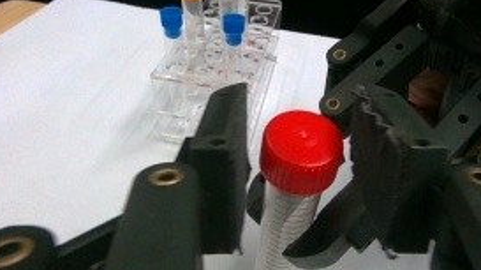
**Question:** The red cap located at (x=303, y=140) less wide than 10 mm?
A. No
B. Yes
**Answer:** A

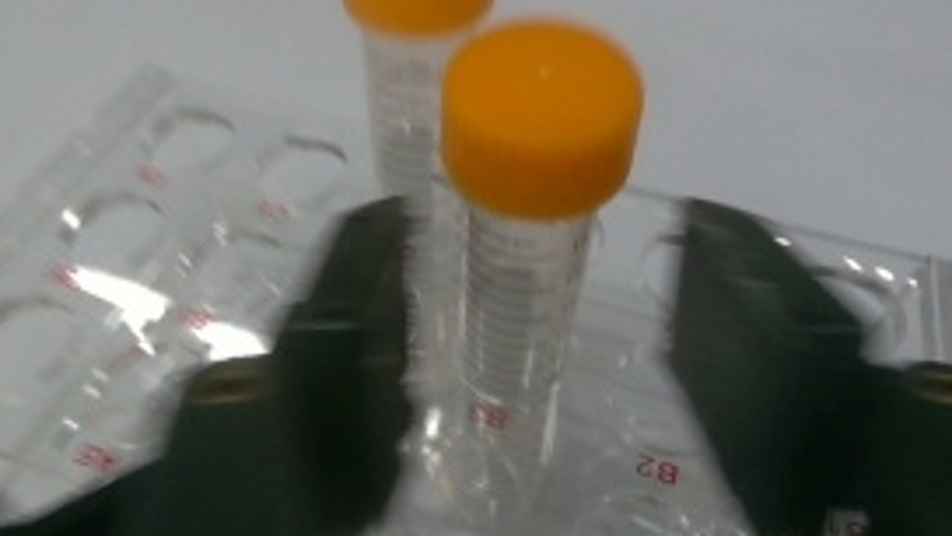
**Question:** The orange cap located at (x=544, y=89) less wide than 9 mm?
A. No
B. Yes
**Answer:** A

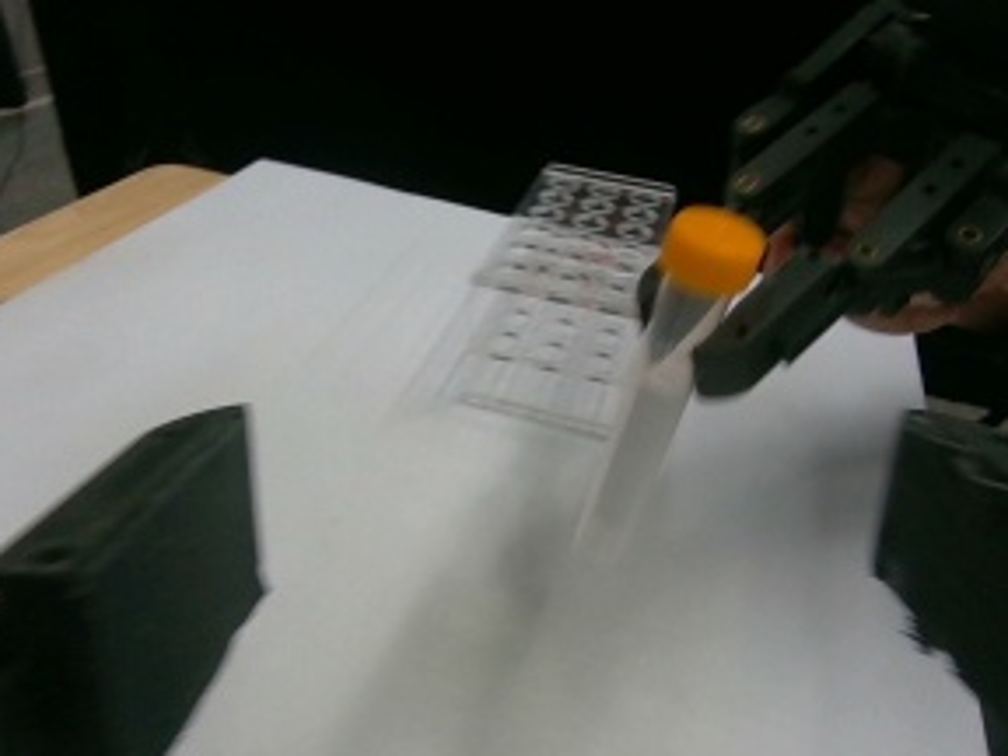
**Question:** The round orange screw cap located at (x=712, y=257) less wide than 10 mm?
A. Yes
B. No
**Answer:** B

